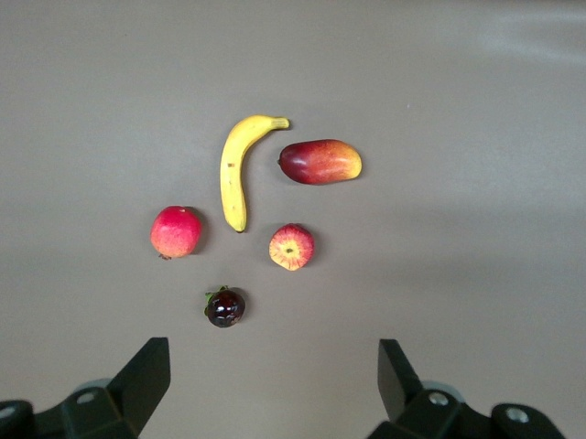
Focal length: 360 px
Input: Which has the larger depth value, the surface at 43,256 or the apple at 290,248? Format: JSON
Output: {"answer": "surface at 43,256"}
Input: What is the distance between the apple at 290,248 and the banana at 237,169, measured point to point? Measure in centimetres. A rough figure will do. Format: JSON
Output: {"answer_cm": 15}
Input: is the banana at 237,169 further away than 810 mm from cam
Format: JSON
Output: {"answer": false}
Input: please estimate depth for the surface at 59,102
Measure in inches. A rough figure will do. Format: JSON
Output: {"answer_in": 23}
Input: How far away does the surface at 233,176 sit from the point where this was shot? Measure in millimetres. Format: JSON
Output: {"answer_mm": 541}
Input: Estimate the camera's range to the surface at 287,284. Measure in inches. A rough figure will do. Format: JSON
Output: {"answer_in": 23}
